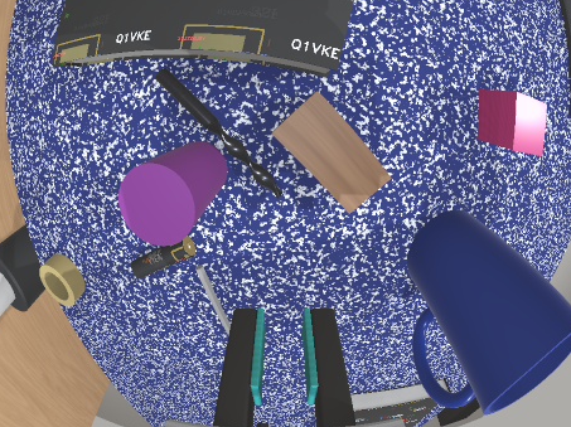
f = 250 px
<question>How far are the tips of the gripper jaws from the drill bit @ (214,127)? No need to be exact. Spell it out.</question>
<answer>ninety-seven millimetres</answer>
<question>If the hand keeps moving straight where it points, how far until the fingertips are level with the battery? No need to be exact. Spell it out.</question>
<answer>fifty-four millimetres</answer>
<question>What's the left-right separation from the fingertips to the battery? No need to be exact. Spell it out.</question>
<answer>seventy-six millimetres to the left</answer>
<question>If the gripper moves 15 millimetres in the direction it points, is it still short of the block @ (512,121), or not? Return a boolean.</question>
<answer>true</answer>
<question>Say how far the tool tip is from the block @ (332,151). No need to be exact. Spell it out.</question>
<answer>seventy-nine millimetres</answer>
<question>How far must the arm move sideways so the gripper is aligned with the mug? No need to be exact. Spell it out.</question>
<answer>ninety millimetres to the right</answer>
